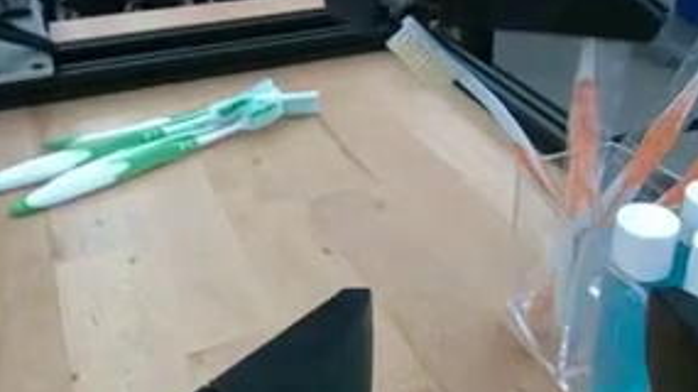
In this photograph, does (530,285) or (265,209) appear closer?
(530,285)

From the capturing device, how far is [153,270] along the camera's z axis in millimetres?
419

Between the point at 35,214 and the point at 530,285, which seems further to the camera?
the point at 35,214

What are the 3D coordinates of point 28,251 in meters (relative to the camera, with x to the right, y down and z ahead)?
(-0.169, 0.029, 0.439)

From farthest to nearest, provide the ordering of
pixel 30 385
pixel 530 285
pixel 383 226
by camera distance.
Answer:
pixel 383 226, pixel 530 285, pixel 30 385

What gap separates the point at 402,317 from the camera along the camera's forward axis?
380mm

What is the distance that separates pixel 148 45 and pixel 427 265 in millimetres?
352

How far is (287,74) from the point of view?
2.070 ft

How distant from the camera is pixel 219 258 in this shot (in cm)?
42.8

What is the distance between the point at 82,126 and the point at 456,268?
11.73 inches

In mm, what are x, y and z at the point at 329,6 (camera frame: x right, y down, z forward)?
(-5, -60, 248)

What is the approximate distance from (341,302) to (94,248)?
0.366m

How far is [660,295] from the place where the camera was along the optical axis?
0.325 ft

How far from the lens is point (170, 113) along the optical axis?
579 millimetres

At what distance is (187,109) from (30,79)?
11.5cm

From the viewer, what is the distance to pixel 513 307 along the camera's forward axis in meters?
0.380

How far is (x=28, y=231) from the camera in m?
0.455

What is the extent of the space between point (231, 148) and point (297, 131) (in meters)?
0.048

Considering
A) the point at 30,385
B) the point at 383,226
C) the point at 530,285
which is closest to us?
the point at 30,385

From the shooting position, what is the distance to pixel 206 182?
49.6 cm

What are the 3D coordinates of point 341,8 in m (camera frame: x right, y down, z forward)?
(-0.002, -0.059, 0.246)

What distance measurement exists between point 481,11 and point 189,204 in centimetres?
25.1
